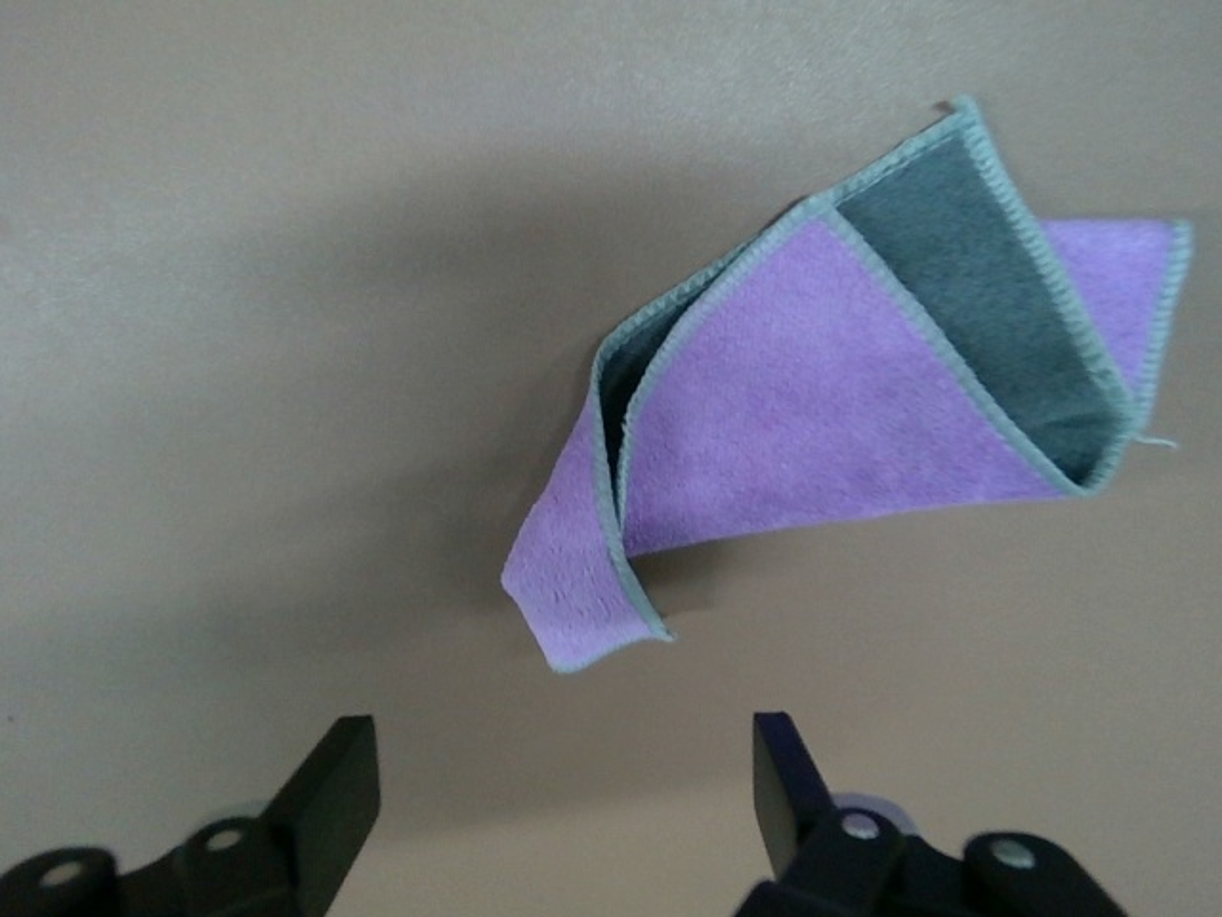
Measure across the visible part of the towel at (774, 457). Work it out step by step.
Physical size ≈ 22.3 cm
Endpoints: (526, 616), (1146, 220)
Size in the image = √((1146 - 526)² + (616 - 220)²) = 736 px
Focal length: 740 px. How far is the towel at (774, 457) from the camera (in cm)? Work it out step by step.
Depth = focal length × physical size / size in the image = 740 × 22.3 / 736 = 22.4 cm
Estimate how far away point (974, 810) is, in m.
0.298
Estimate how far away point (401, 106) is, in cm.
21.1
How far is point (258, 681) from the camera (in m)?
0.293
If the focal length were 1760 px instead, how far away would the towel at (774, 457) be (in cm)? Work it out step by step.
Depth = focal length × physical size / size in the image = 1760 × 22.3 / 736 = 53.3 cm
